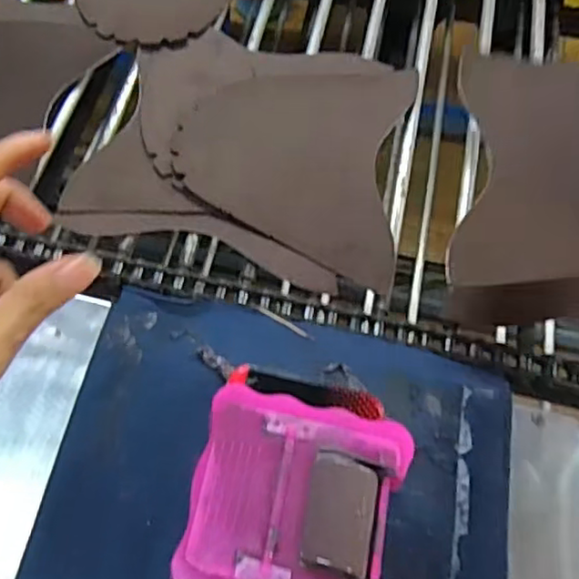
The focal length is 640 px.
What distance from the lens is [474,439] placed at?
489 millimetres

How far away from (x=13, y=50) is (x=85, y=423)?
1.451 feet

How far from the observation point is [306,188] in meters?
0.59

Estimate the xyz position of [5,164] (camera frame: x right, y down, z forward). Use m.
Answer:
(-0.113, -0.050, 0.239)

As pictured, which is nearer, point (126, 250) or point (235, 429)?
point (235, 429)

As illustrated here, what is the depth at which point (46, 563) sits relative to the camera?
1.382 ft

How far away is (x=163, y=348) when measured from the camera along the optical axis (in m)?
0.49

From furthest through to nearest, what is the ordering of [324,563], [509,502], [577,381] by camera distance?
[577,381], [509,502], [324,563]

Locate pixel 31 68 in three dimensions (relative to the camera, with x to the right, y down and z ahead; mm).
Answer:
(-289, -248, 674)

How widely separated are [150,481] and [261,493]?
14.5 centimetres

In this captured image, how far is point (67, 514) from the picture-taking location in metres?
0.43

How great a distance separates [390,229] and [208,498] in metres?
0.33

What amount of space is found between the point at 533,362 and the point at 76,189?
0.42 metres

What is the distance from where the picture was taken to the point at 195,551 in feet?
1.04

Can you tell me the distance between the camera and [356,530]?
333mm

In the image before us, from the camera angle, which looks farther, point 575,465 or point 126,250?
point 126,250

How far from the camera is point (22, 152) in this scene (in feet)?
0.80

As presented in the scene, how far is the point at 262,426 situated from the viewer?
34.8 centimetres

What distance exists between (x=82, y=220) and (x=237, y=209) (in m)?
0.14

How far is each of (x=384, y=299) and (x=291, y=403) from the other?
0.22 meters

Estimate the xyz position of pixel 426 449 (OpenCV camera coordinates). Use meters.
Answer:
(0.094, 0.113, 0.481)

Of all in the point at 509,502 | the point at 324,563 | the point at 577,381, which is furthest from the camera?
the point at 577,381

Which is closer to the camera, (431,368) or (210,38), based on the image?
(431,368)
